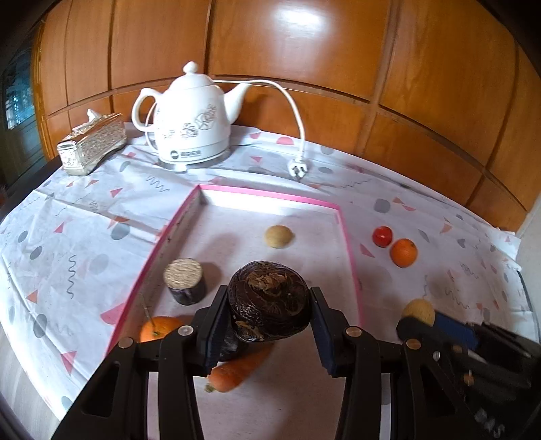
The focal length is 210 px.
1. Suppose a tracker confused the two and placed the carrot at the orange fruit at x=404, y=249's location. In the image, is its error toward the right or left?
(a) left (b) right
b
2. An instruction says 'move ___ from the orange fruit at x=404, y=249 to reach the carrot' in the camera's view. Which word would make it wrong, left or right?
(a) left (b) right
b
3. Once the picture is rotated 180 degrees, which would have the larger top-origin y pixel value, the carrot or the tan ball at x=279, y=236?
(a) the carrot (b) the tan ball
b
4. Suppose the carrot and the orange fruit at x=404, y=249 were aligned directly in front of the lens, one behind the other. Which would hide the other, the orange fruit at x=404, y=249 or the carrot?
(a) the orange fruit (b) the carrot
b
